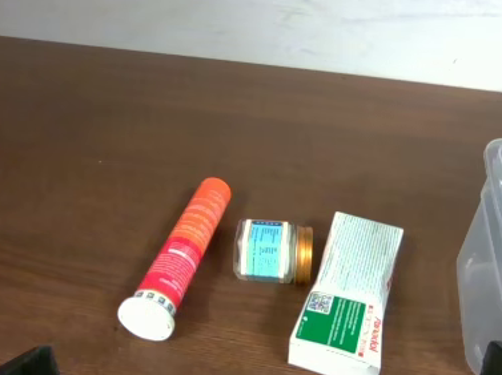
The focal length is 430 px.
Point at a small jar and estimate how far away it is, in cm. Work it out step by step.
Pixel: (270, 241)
Edges: (234, 248), (310, 253)
Span in the image = sqrt((310 - 234)**2 + (253 - 248)**2) = 76 px
True span ~ 5.0 cm
Depth = focal length * true span / span in the image = 430 * 5.0 / 76 = 28.3 cm
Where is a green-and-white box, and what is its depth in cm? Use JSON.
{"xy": [336, 338], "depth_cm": 24.2}
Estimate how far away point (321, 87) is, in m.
0.555
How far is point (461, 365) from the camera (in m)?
0.266
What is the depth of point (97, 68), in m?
0.563
